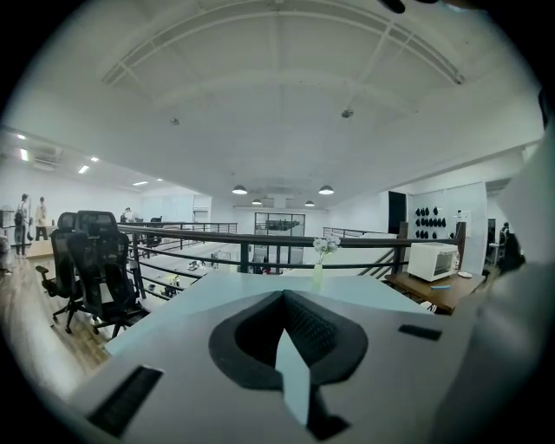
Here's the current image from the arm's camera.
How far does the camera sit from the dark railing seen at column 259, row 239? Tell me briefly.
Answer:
Roughly 0.97 m from the viewpoint.
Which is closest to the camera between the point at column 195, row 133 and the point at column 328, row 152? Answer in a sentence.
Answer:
The point at column 195, row 133 is in front.
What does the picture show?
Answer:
A fisheye view from an upper level of a bright, white-walled office, with a pale table in front, black mesh office chairs on the left, a dark railing across the middle and a white microwave on a wooden surface to the right.
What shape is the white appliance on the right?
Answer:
Boxy, roughly rectangular
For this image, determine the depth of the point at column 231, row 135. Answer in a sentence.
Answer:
The point at column 231, row 135 sits about 2.93 m away.
